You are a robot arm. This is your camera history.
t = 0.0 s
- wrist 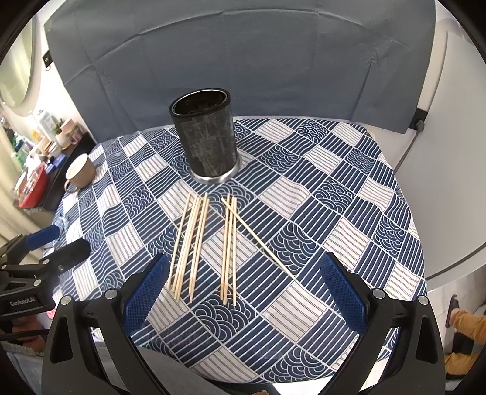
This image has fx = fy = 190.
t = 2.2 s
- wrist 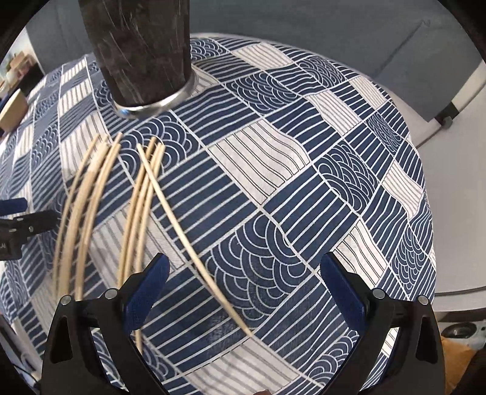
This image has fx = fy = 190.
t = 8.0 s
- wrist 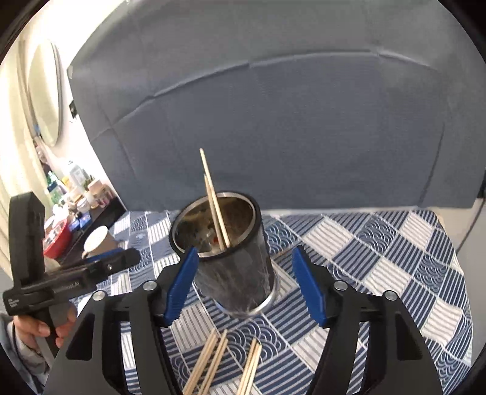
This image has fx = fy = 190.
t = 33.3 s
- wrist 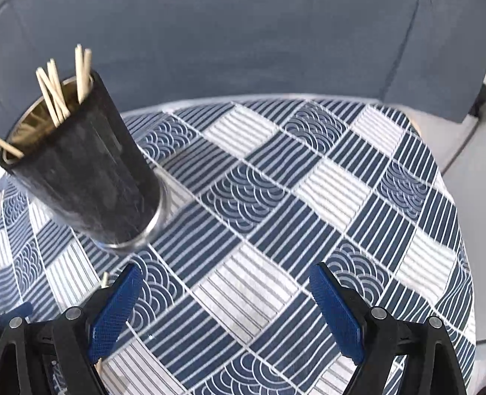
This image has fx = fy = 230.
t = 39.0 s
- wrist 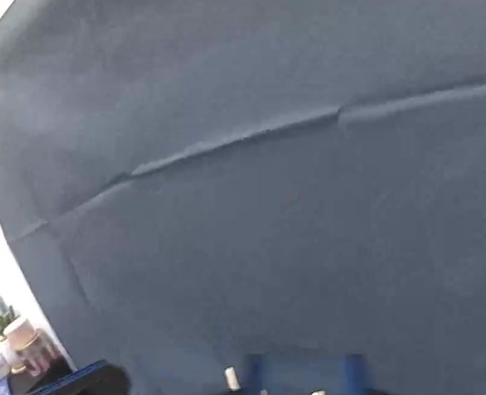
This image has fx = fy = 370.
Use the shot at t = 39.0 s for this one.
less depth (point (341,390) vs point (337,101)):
Point (337,101).
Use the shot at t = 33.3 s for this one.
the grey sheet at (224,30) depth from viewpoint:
23.8 centimetres.
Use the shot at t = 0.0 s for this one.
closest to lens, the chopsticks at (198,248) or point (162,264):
Point (162,264).
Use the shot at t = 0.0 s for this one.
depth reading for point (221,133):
29.8 centimetres.
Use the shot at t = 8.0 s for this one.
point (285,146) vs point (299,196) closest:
Point (285,146).
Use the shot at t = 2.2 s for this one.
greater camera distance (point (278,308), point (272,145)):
Point (272,145).
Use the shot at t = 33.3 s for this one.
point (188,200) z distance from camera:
25.7 centimetres.
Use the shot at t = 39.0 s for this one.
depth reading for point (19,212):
50.3 centimetres.
